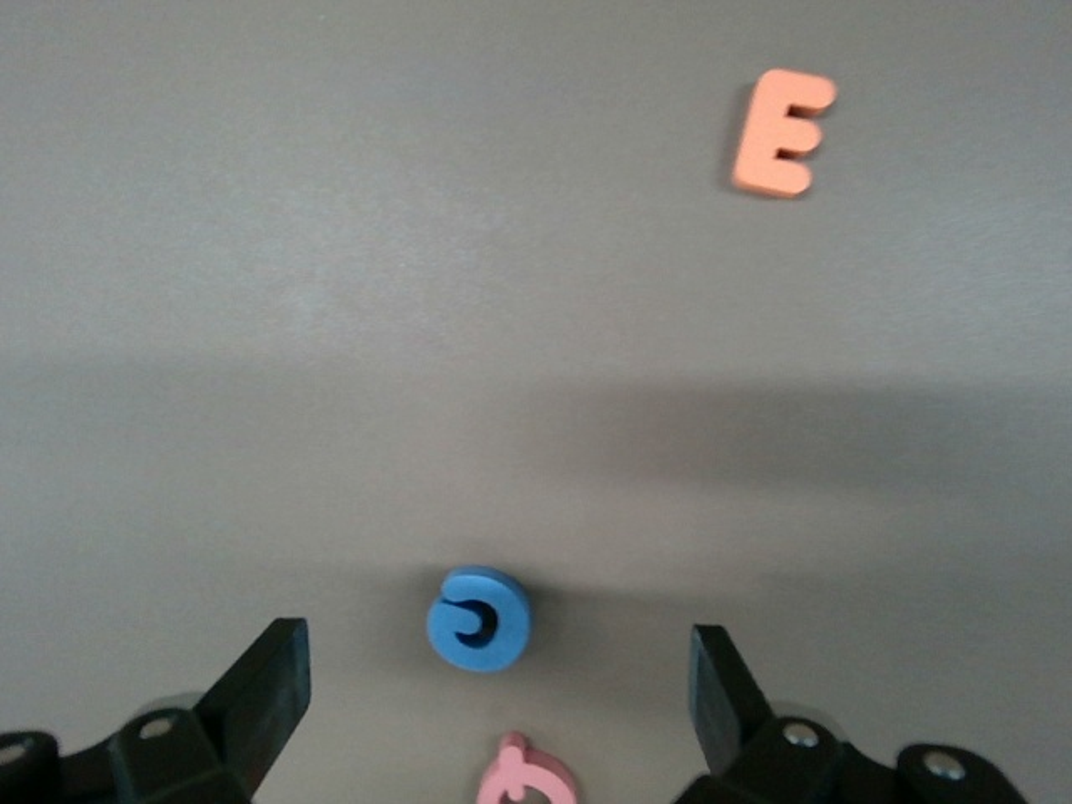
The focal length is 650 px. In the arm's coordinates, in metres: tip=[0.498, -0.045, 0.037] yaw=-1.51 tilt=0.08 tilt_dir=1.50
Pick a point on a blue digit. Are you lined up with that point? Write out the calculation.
Blue digit: pixel (481, 618)
Going straight down, the gripper lands at: (517, 601)
Gap right in the picture: about -0.012 m
Gap up in the picture: about -0.006 m
Picture right, in the arm's axes = (cos(yaw), sin(yaw)) = (cos(-1.51), sin(-1.51)) = (0.061, -0.998)
Picture up, in the arm's axes = (-sin(yaw), cos(yaw)) = (0.998, 0.061)
Move = gap right * picture right + gap up * picture up = -0.012 * (0.061, -0.998) + (-0.006) * (0.998, 0.061) = (-0.007, 0.012) m
New position = tip + move = (0.498, -0.045) + (-0.007, 0.012) = (0.491, -0.033) m
Length of the move = sqrt((-0.007)^2 + 0.012^2) = 0.014 m
Lined up (within 0.02 m)? 0.014 < 0.02, so yes
